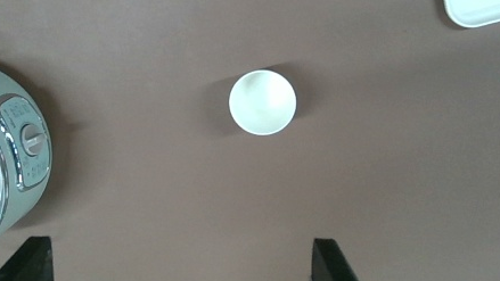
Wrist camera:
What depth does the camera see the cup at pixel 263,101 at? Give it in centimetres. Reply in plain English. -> 54.3 cm or so.
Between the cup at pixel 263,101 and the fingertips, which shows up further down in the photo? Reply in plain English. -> The fingertips are further down in the photo.
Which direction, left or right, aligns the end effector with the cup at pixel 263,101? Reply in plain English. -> Easy: right.
